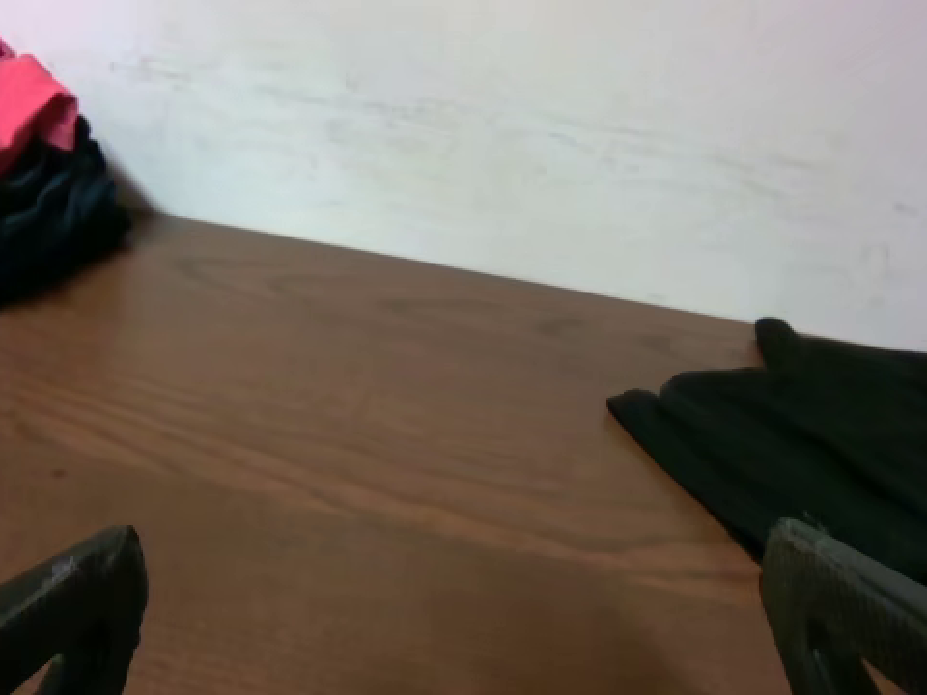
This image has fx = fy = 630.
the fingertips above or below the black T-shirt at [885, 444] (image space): Below.
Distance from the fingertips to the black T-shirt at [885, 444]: 446 mm.
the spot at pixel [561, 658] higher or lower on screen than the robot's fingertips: Lower.
